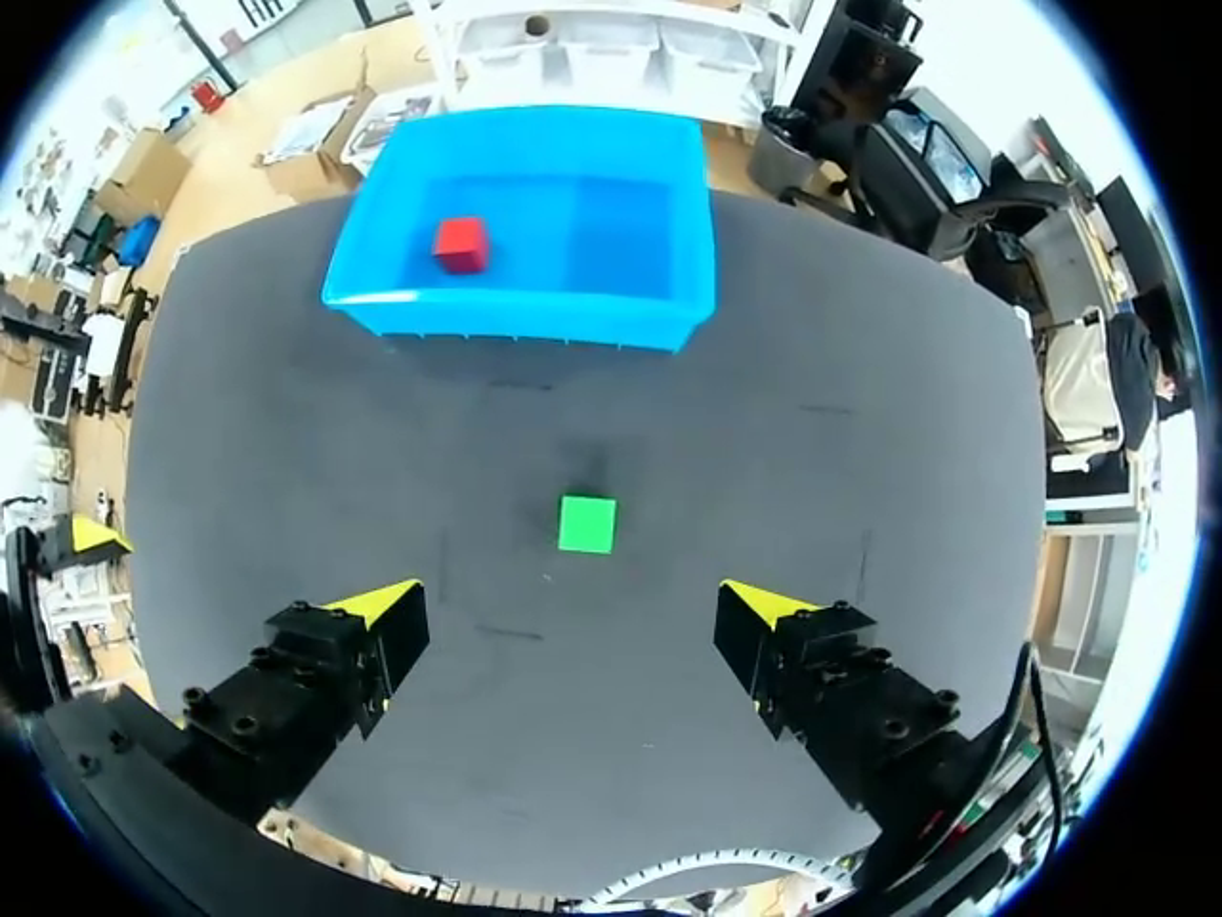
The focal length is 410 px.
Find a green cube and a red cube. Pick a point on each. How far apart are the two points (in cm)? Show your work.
Green cube: at (587, 516), depth ≈ 21.6 cm
Red cube: at (461, 247), depth ≈ 23.4 cm
Difference across the image ≈ 18.8 cm
Depth difference = 23.4 - 21.6 = 1.8 cm
Total distance = sqrt(difference across the image^2 + depth difference^2) = sqrt(18.8^2 + 1.8^2) = 18.9 cm
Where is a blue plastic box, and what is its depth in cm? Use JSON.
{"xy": [592, 201], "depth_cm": 26.8}
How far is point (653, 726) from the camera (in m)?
0.225
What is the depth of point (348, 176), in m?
1.005
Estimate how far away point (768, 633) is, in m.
0.079
